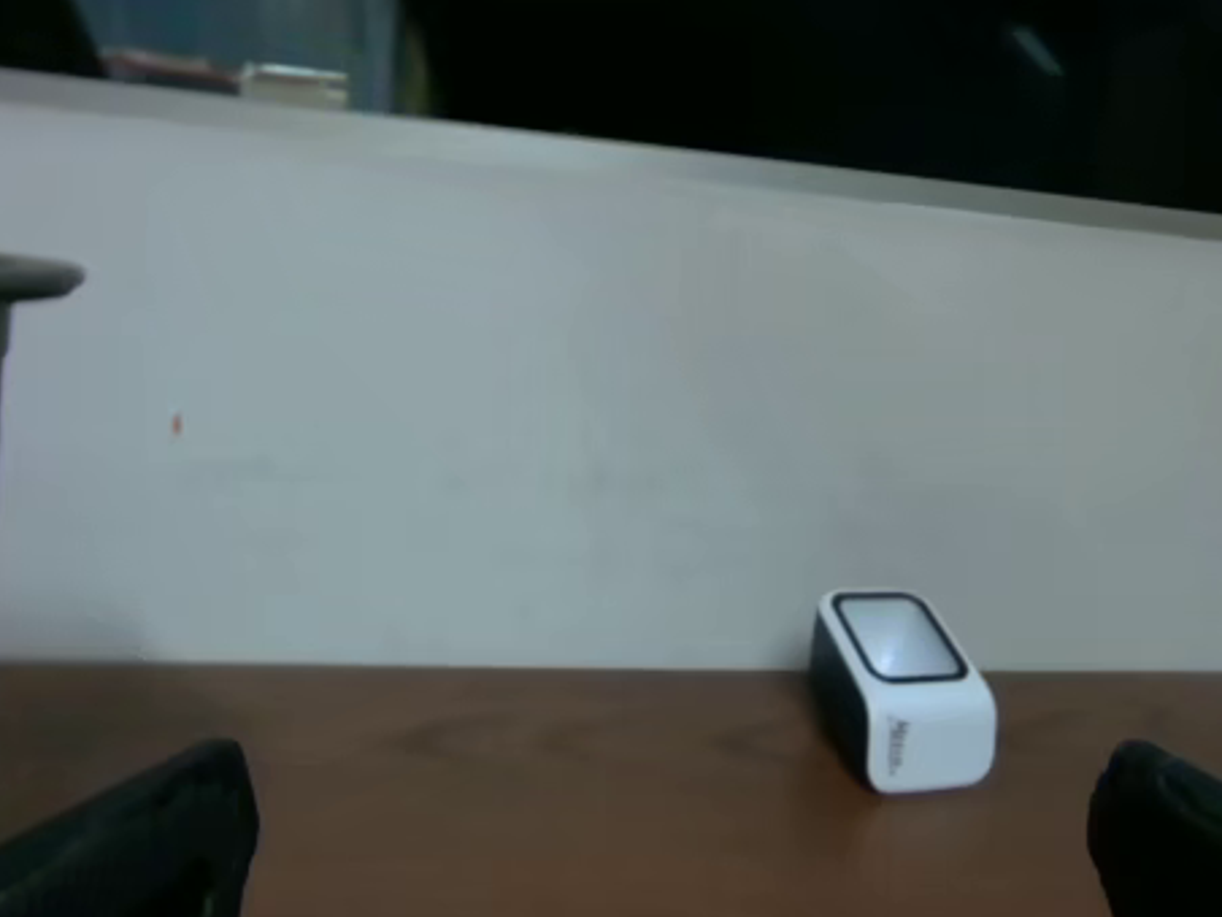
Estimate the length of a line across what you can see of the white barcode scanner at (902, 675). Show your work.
True size ≈ 13.4 cm
Edge pixels: (902, 593), (902, 791)
Apparent size = 791 − 593 = 198 px
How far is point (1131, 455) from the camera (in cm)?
69.2
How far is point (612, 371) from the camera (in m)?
0.62
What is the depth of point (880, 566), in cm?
68.1
